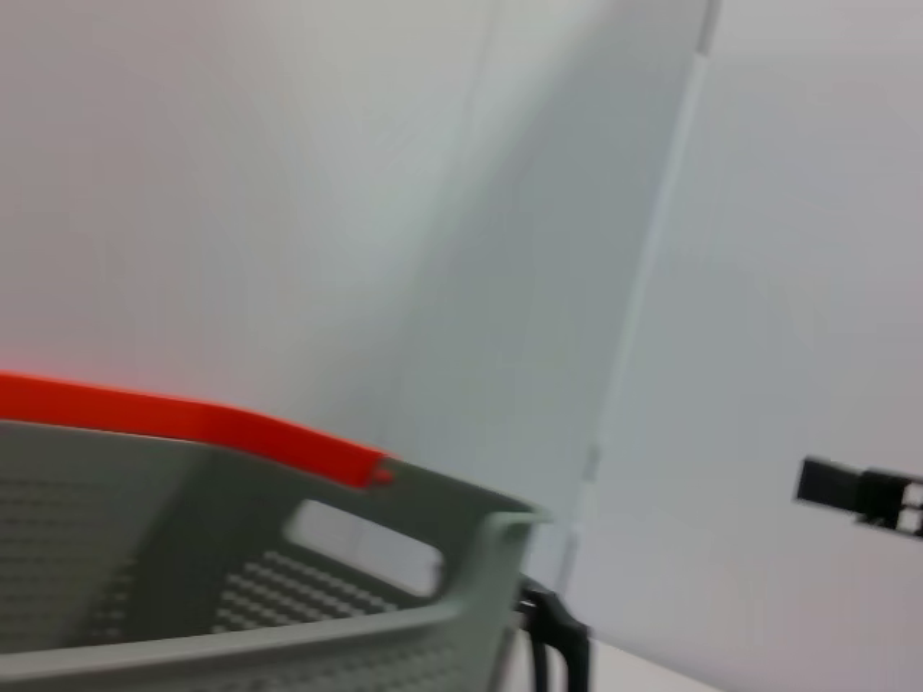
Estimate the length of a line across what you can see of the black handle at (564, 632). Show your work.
Real span ≈ 3.8 cm
Edge pixels: (530, 640), (587, 628)
Span in pixels = √((587 - 530)² + (640 - 628)²) = 58 px
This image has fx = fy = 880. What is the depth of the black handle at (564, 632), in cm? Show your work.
Distance = focal length × real span / span in pixels = 880 × 3.8 / 58 = 57.7 cm
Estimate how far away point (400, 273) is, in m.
0.663
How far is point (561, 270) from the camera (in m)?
0.848
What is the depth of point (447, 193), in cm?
68.7
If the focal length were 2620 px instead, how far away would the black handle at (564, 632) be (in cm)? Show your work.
Distance = focal length × real span / span in pixels = 2620 × 3.8 / 58 = 171.7 cm
